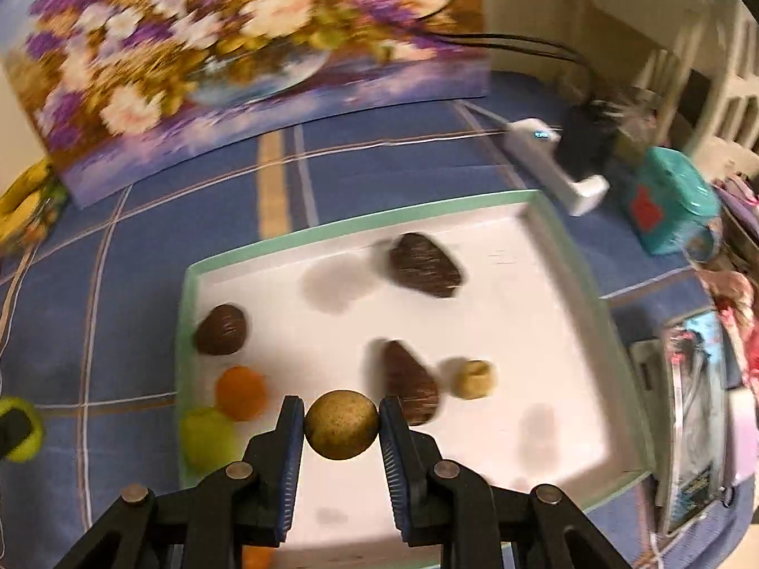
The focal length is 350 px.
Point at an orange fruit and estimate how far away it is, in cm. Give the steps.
Location: (241, 391)
Endpoints: (241, 365), (241, 421)
Size in pixels = 421 − 365 = 56 px
Physical size ≈ 3.5 cm
Distance = focal length × physical size / size in pixels = 350 × 3.5 / 56 = 21.9 cm
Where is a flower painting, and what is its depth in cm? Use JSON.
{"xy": [226, 45], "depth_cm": 26.9}
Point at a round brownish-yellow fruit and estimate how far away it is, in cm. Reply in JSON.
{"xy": [341, 424], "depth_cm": 10.7}
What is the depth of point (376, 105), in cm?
34.9
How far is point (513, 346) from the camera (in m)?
0.209
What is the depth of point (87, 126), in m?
0.294
